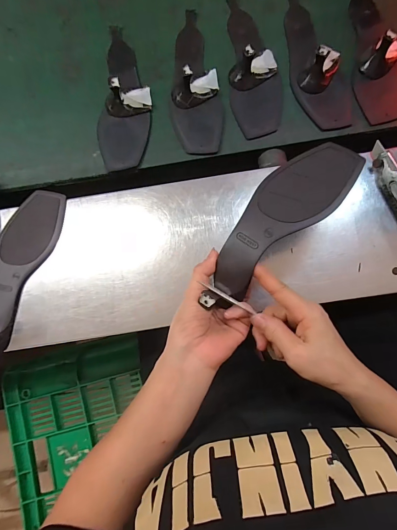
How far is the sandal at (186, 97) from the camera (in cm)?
42.7
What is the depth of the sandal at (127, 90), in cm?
42.8
